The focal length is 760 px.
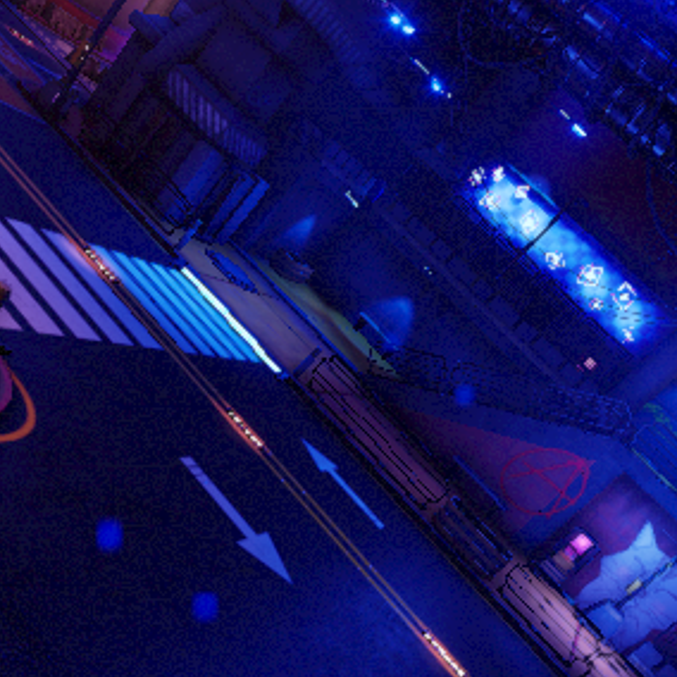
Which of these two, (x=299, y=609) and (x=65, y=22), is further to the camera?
(x=65, y=22)

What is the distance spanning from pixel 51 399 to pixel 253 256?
19438 millimetres

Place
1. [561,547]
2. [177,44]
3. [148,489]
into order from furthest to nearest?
[177,44] → [561,547] → [148,489]

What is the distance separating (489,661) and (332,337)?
15602mm

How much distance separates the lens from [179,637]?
9129 mm

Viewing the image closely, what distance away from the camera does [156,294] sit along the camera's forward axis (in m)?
19.3

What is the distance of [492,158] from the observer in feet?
130

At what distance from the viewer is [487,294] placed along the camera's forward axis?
3255 cm

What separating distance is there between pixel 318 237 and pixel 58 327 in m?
20.9

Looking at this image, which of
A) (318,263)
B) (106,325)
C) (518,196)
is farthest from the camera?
(518,196)

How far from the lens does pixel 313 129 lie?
30.0 meters

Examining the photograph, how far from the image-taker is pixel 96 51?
148 ft

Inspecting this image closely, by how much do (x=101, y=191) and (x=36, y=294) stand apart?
9585mm

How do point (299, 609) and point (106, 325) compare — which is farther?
point (106, 325)

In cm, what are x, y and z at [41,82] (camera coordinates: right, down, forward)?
(-1084, -904, 2911)

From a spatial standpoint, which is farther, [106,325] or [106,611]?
[106,325]

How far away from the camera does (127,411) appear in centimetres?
1311

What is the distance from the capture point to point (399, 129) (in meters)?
34.6

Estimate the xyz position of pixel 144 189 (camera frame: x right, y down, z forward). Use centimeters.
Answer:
(-627, -457, 2525)

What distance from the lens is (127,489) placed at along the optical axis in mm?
11069

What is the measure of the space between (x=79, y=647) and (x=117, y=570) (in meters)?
1.58

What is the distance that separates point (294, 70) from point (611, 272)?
61.8 ft

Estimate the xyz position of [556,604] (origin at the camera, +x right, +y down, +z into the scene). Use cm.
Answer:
(665, 820, 2259)
